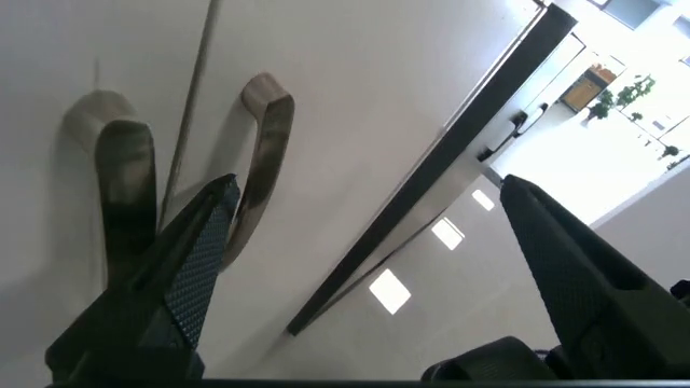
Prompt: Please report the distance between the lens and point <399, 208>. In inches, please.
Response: I'd say 22.6 in.

